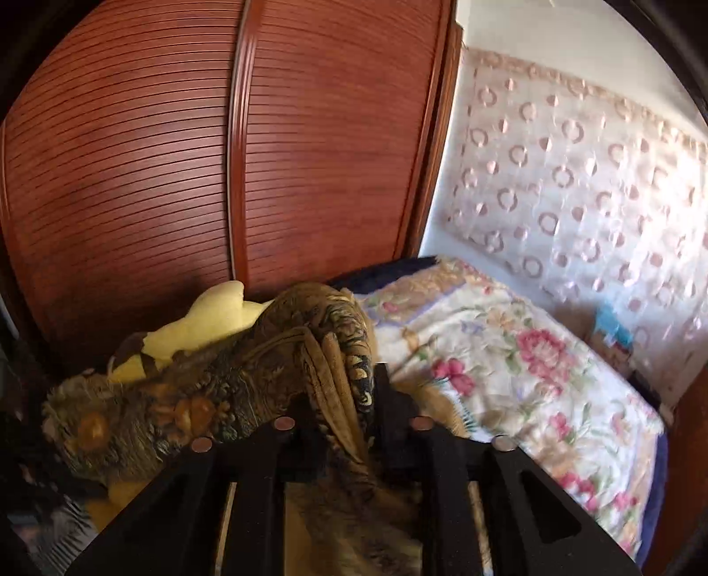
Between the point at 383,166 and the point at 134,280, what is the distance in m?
0.935

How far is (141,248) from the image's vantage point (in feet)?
1.917

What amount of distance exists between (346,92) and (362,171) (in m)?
0.302

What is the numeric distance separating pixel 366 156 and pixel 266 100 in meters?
0.424

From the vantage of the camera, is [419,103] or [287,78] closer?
[287,78]

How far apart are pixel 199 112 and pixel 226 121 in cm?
8.3

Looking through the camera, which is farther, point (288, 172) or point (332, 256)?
point (332, 256)

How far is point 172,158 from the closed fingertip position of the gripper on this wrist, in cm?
72.7

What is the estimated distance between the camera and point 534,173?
94.3 centimetres

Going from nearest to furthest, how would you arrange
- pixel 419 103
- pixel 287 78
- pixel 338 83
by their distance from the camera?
pixel 287 78 → pixel 338 83 → pixel 419 103

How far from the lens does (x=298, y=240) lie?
2.931 feet

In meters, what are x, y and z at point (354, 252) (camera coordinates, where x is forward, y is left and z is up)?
(1.103, -0.006, 0.205)

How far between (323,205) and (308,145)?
21.8cm

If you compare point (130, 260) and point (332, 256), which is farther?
point (332, 256)

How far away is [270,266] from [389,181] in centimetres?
56.8

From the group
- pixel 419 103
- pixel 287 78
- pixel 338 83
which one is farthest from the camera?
pixel 419 103

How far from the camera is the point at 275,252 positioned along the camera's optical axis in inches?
33.75

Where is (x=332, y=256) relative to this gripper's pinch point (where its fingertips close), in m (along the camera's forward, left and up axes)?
(0.905, 0.076, 0.213)

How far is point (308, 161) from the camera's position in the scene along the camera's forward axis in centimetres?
74.6

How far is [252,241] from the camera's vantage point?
77.8 centimetres

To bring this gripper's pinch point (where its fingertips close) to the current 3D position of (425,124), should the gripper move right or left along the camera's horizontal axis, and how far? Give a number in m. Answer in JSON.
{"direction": "right", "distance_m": 0.305}

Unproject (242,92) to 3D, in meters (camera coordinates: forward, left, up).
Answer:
(0.507, 0.282, 0.536)

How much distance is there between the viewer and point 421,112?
2.906ft

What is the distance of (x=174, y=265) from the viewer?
683mm

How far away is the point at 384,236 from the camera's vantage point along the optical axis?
1175 millimetres

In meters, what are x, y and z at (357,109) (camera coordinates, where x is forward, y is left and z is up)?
(0.728, -0.015, 0.623)
